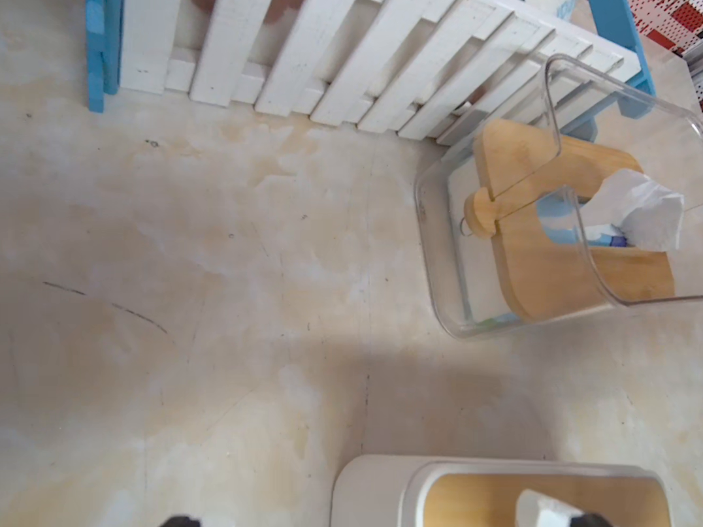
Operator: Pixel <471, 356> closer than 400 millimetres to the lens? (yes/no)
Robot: yes
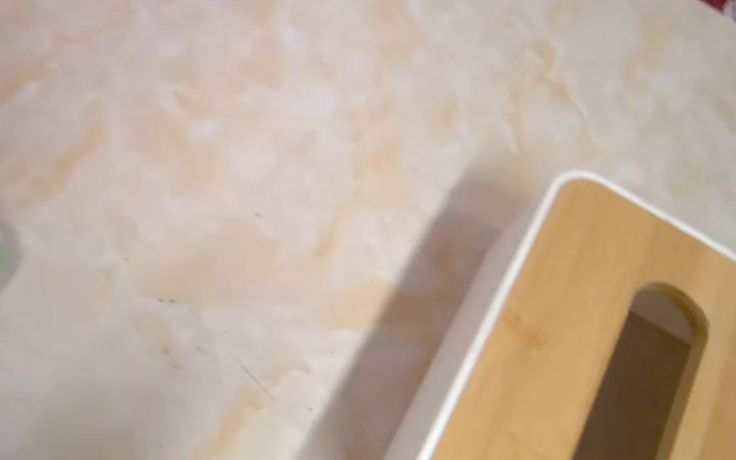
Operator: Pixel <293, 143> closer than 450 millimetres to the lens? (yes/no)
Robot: yes
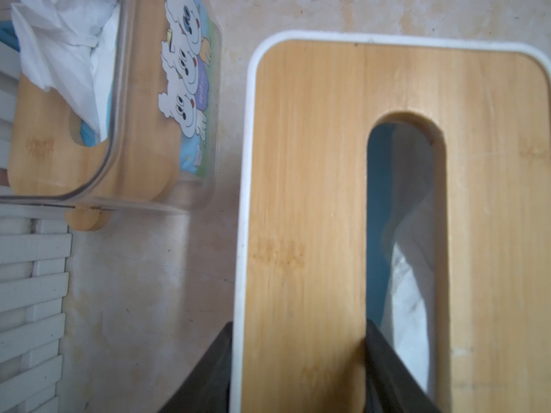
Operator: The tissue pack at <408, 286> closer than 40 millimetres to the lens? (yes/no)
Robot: no
